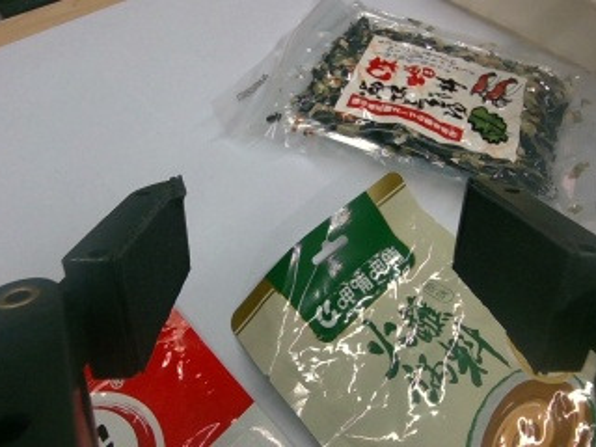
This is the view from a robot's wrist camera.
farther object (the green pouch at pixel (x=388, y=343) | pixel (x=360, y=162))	pixel (x=360, y=162)
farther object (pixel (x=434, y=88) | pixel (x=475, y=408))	pixel (x=434, y=88)
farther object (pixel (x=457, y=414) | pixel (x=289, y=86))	pixel (x=289, y=86)
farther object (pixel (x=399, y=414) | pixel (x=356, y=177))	pixel (x=356, y=177)
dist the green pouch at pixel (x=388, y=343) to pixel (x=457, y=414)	4.2 centimetres
